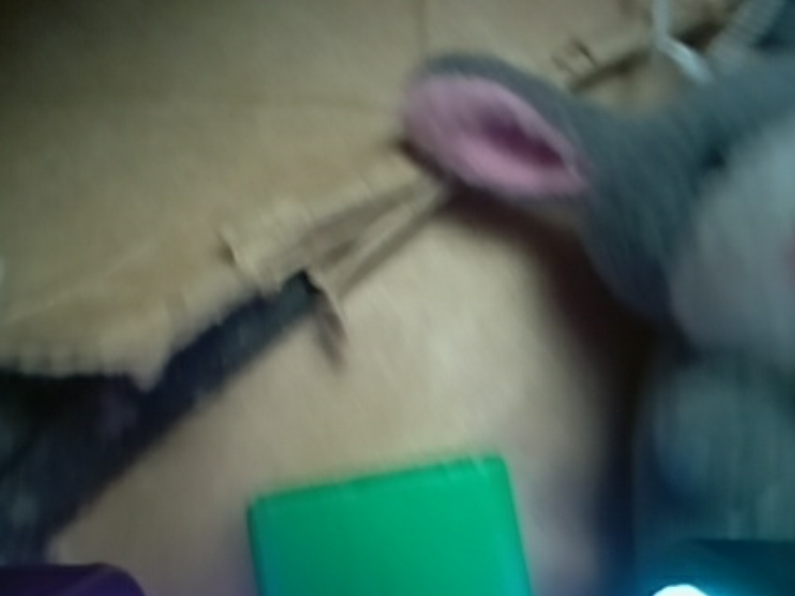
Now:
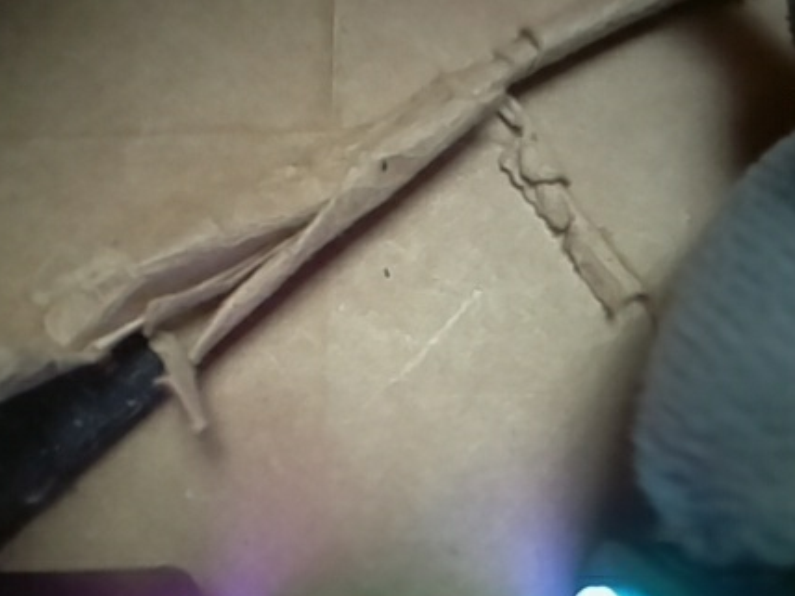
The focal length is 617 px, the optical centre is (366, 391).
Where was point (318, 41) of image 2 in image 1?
[412, 35]
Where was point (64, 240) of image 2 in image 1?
[215, 189]
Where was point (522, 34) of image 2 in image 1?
[576, 46]
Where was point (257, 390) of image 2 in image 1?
[374, 316]
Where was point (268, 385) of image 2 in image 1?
[383, 312]
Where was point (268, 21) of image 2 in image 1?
[370, 13]
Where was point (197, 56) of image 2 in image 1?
[312, 38]
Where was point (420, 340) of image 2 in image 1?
[496, 281]
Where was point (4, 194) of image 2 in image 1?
[155, 145]
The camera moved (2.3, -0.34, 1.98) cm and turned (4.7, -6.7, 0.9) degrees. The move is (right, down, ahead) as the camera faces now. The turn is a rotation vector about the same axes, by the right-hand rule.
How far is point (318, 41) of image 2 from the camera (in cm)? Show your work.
In image 1: (412, 35)
Lens distortion: too large to triangulate
Depth by eye ≈ 7.4 cm
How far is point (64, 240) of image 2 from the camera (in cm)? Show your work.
In image 1: (215, 189)
Lens distortion: small
Without the rotation = (215, 189) rotated by (-4.7, 6.7, -0.9) degrees = (290, 249)
Parallax in x = 290 - 64 = 226 px
Pixels from centre = 290 - 366 = -76 px
Depth = (focal length · move right - pixels from centre · move ahead) / parallax = (617 · 2.3 - (-76) · 1.98) / 226 = (1419.1 - (-150.48)) / 226 = 1569.58 / 226 = 6.9 cm
